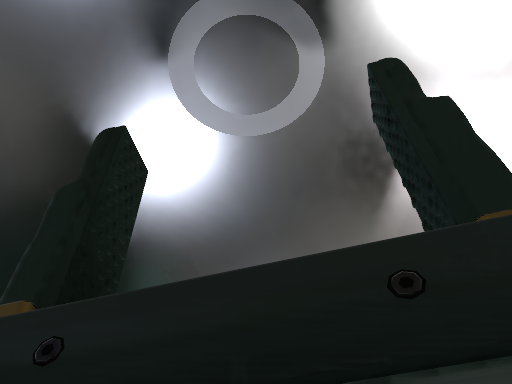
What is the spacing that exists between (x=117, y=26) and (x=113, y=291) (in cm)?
10.0

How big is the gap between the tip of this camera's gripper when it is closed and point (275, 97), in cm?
4.0

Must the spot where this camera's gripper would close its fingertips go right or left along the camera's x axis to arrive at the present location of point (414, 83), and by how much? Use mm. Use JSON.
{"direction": "right", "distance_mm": 44}

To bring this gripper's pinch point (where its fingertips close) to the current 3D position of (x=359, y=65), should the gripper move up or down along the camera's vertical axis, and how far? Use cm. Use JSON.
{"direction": "up", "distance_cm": 2.6}

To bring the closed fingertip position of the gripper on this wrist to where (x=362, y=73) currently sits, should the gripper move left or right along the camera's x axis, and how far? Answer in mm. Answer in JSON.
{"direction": "right", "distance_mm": 44}

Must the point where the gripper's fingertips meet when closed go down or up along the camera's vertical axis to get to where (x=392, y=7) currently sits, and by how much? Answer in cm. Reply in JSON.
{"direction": "up", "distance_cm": 4.3}

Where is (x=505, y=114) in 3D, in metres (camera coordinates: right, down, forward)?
(0.105, -0.033, 0.195)

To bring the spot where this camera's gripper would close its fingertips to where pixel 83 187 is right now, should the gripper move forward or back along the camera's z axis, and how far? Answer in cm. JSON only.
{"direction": "back", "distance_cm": 2.8}

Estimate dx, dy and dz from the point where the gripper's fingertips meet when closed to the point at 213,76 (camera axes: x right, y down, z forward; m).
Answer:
(-0.015, -0.022, 0.030)

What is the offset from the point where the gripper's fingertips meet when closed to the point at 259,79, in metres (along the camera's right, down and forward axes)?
(0.003, -0.021, 0.031)

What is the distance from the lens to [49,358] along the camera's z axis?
64 mm

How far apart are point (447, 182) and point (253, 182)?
129 mm

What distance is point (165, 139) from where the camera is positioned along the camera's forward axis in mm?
198

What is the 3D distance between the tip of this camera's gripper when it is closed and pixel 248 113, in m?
0.04

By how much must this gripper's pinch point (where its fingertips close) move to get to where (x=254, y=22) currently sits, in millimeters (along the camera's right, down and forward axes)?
(1, -39, 17)

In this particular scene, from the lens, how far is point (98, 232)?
117 millimetres

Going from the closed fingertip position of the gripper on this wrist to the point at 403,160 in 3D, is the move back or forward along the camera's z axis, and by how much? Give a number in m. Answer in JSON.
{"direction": "back", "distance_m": 0.037}

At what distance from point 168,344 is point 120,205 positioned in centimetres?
7.7

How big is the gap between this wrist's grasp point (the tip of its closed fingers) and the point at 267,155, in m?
0.05

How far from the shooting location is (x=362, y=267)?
63 mm
